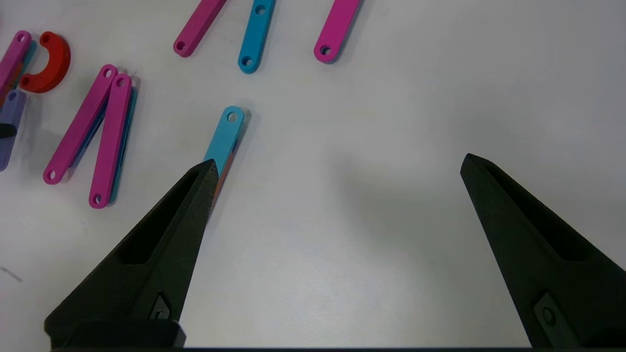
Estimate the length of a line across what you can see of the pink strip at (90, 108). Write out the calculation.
Real size: about 12.9 cm
Edge pixels: (48, 184), (114, 66)
Size in pixels = sqrt((114 - 48)^2 + (184 - 66)^2) = 135 px
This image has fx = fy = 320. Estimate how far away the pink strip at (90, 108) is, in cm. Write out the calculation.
Distance from the camera = focal length * real size / size in pixels = 320 * 12.9 / 135 = 30.6 cm
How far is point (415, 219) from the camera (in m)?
0.24
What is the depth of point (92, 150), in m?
0.31
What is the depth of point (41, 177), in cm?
32.0
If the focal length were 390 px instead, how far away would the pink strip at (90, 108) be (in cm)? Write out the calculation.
Distance from the camera = focal length * real size / size in pixels = 390 * 12.9 / 135 = 37.3 cm
